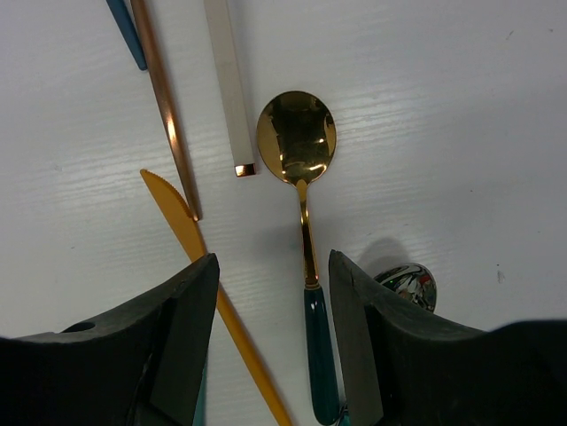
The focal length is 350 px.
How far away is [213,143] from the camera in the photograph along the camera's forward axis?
0.187 meters

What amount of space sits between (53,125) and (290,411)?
0.213 metres

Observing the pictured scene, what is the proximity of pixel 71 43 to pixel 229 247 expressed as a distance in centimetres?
13.5

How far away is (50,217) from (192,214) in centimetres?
8.3

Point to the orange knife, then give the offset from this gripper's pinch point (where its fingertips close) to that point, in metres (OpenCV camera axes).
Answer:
[190, 231], offset (-0.047, -0.011, 0.045)

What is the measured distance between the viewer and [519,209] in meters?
0.186

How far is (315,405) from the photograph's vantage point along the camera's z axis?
0.665 ft

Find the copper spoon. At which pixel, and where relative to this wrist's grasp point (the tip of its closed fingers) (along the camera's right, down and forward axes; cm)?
[166, 116], offset (-5.6, -7.1, 3.3)

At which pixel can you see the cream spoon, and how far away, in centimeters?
(229,89), 17.3 centimeters

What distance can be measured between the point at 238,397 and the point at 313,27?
0.212 m

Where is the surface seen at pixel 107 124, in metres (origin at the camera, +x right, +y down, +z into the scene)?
(-0.096, -0.049, 0.187)

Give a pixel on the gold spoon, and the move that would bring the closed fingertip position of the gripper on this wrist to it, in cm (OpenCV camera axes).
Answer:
[299,137], offset (1.2, -5.8, 2.4)

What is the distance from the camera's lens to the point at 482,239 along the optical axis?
190 millimetres

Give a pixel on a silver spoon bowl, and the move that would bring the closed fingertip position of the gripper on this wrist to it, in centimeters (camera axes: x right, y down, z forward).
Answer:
(407, 286), offset (6.3, 1.4, 1.7)

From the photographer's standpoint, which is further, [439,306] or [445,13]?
[439,306]

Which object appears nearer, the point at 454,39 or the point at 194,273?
the point at 194,273

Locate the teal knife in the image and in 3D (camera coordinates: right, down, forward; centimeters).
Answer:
[127,30], at (-8.0, -9.4, 17.6)

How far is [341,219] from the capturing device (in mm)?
191

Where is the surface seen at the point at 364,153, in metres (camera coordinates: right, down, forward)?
(0.042, -0.032, 0.185)

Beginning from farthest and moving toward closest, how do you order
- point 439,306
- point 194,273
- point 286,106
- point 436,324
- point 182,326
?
point 439,306
point 286,106
point 194,273
point 182,326
point 436,324

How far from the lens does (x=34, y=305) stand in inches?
8.13

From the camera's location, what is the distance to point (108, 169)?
19.1cm

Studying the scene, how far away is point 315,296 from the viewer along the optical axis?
191 mm
